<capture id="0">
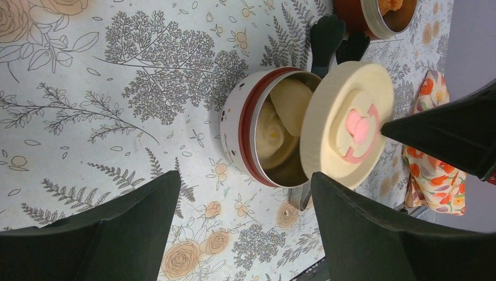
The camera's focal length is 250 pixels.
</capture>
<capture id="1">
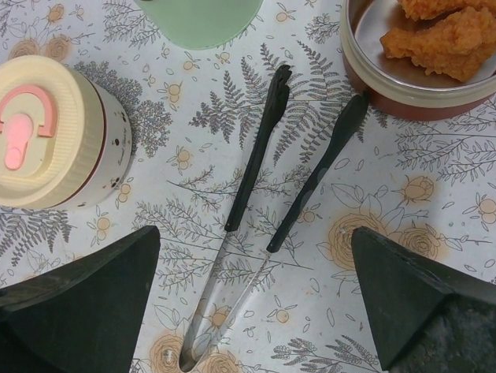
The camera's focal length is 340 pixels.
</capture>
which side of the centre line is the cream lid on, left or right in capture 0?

right

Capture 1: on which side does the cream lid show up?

left

